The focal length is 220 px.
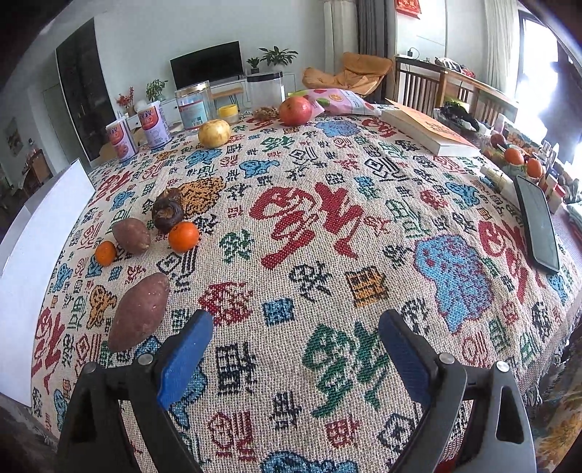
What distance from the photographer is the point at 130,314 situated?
0.14 metres

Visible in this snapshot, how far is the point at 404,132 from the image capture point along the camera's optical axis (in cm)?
38.1

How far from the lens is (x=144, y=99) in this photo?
1.92 metres

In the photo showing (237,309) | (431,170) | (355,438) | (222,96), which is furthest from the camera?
(222,96)

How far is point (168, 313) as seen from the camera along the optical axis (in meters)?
0.17

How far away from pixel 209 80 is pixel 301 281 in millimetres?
2966

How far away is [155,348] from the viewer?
0.485 ft

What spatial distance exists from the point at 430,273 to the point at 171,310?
0.23 meters

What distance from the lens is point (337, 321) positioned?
0.16 meters

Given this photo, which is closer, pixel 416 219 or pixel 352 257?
pixel 352 257

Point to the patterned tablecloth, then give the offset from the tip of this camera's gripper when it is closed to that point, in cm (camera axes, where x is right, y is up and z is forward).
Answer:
[327, 174], offset (4.2, 13.4, 14.8)

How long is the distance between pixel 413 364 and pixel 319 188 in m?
0.23

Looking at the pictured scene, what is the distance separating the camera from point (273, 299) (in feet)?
0.57

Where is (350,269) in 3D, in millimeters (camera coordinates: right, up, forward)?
(49, -17, 188)

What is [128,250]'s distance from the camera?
20.6 centimetres

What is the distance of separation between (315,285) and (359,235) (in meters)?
0.07

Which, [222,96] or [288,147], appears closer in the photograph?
[288,147]

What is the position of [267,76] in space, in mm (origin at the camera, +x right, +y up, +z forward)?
(-58, 383, 383)
